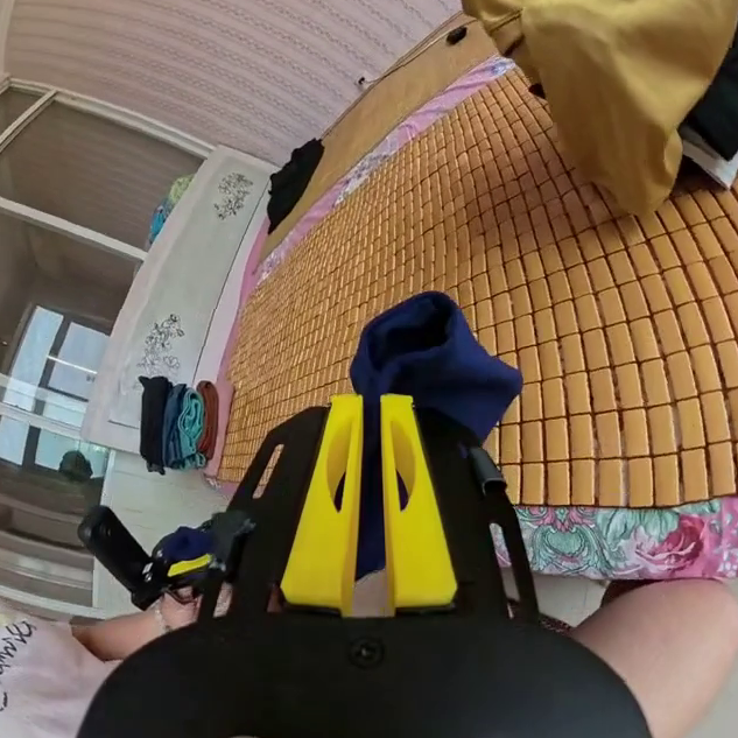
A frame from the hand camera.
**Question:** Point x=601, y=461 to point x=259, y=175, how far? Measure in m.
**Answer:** 2.04

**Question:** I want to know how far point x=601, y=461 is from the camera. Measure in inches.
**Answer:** 8

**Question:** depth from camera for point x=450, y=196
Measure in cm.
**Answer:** 48

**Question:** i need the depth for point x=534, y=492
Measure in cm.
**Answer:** 25

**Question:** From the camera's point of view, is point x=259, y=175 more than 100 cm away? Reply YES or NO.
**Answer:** YES

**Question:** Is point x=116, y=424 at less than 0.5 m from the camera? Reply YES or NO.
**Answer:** NO

